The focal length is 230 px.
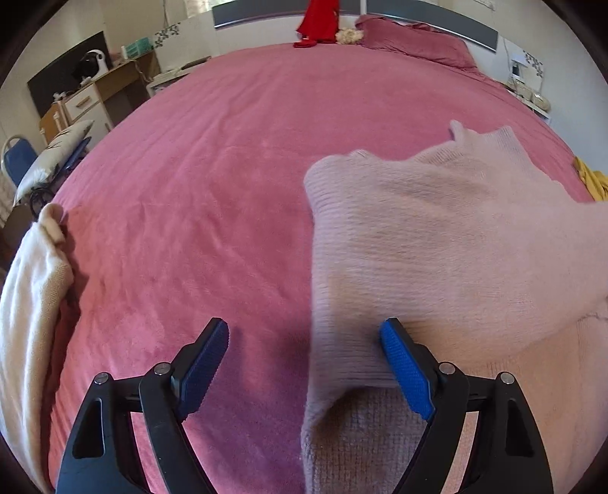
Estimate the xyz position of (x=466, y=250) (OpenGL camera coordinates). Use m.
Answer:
(0.100, 0.006, -0.120)

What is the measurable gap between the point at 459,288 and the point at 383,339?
0.055m

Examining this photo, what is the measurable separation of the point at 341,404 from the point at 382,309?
0.050 metres

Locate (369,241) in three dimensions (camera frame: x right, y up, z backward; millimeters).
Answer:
(34, 10, -123)

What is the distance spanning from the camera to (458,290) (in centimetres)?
10.9

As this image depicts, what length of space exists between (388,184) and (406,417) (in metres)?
0.134

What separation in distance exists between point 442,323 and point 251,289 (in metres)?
0.104

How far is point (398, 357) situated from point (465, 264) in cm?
7.6

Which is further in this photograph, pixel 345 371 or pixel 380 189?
pixel 380 189

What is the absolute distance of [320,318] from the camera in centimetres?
11.1

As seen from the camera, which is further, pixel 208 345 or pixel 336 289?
pixel 336 289

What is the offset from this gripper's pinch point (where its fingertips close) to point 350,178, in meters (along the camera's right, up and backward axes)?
(0.028, 0.087, -0.011)

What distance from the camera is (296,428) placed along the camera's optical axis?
90mm

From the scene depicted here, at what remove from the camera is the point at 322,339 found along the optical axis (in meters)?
0.105

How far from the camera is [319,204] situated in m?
0.139

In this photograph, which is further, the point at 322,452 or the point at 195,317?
the point at 195,317

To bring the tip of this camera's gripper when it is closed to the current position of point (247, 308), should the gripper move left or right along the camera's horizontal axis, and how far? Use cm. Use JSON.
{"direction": "left", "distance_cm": 3.1}

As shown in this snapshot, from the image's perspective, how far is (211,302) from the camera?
4.83 inches

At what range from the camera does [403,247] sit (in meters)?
0.121

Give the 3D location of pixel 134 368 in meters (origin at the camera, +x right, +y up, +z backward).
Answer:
(-0.105, -0.066, -0.102)

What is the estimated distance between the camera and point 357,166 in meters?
0.147

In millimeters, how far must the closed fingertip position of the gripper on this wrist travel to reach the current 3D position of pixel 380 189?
92

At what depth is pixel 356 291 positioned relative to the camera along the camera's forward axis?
0.114 m

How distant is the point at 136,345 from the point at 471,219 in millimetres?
234

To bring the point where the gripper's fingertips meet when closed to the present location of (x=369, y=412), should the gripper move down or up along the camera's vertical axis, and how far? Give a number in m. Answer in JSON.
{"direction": "down", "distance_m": 0.035}
